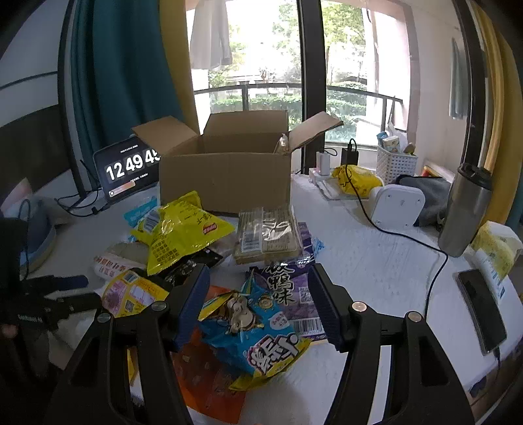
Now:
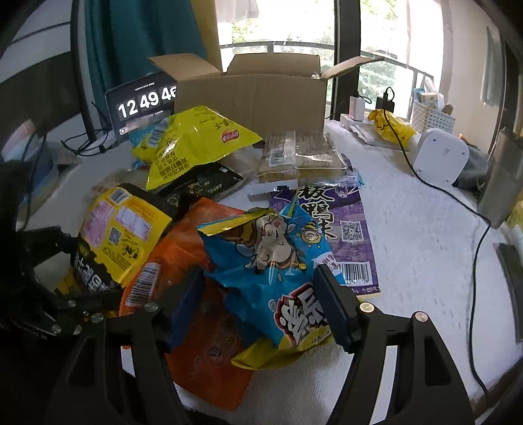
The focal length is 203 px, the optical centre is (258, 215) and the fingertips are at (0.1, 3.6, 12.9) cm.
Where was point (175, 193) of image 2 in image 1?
[170, 275]
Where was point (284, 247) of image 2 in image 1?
[247, 315]
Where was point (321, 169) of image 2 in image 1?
[282, 252]
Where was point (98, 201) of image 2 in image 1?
[115, 281]
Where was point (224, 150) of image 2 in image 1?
[205, 241]
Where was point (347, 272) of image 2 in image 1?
[304, 326]
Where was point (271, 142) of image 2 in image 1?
[243, 222]
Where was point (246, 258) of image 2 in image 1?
[225, 327]
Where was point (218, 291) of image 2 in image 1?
[211, 348]
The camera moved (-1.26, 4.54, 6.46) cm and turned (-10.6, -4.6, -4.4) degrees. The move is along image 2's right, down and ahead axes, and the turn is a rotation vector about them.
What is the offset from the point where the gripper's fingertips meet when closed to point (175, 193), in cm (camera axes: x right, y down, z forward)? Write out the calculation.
Match in image 1: (170, 275)
Lens distortion: too large to triangulate
Estimated depth ≈ 18.9 cm
Right of the camera ≈ -8.3 cm
Down from the camera ≈ -2.2 cm
From the fingertips = (right, down, depth) − fingertips = (-8.3, -2.2, 18.9) − (0.1, 3.6, 12.9) = (-8.4, -5.8, 6.0) cm
Between the fingers? no
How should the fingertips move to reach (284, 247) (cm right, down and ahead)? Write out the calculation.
Match in image 1: (247, 315)
Lens distortion: too large to triangulate
Estimated depth ≈ 11.2 cm
Right of the camera = (x − centre x) × depth ÷ focal length = (284 − 258) × 11.2 ÷ 203 = 1.4 cm
Down from the camera = (y − centre y) × depth ÷ focal length = (247 − 215) × 11.2 ÷ 203 = 1.8 cm
From the fingertips = (right, down, depth) − fingertips = (1.4, 1.8, 11.2) − (0.1, 3.6, 12.9) = (1.3, -1.8, -1.7) cm
Between the fingers? no
